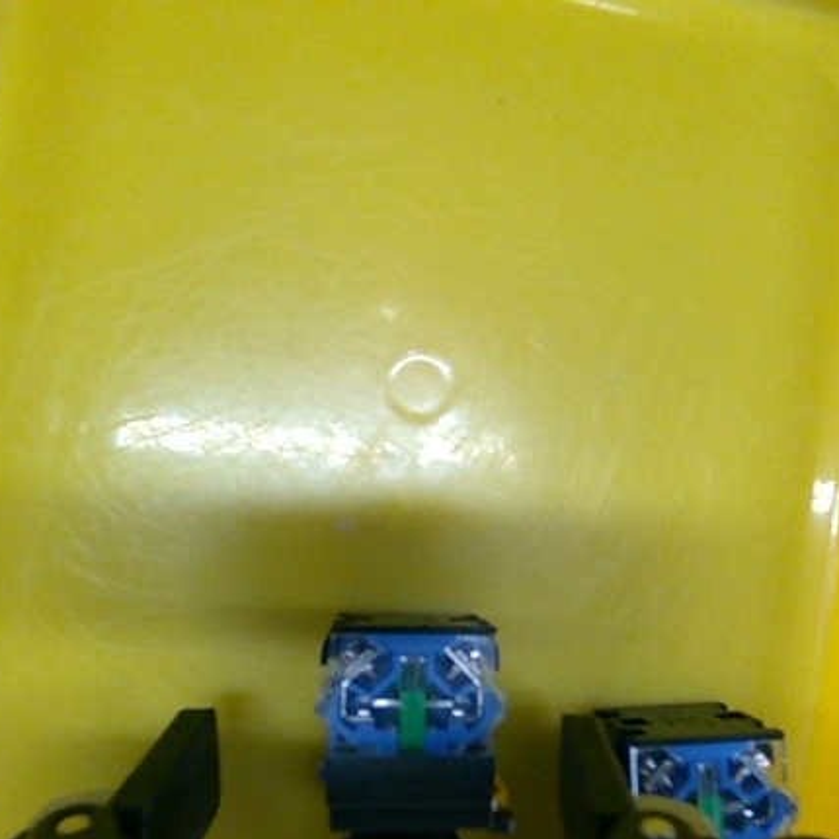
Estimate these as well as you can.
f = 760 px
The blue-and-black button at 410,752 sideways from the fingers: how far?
right: 4 millimetres
